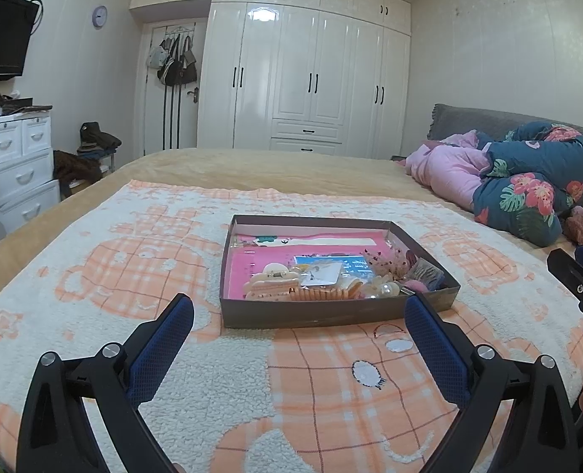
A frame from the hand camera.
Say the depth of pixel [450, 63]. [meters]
About 1.760 m from the camera.
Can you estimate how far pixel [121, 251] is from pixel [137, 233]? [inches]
About 2.7 in, straight-line.
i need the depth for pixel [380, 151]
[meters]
Its depth is about 2.817 m.
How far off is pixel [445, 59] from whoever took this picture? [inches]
Close to 70.8 in.
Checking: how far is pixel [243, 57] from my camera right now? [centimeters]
218.1 cm or so.
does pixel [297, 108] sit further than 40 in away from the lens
yep
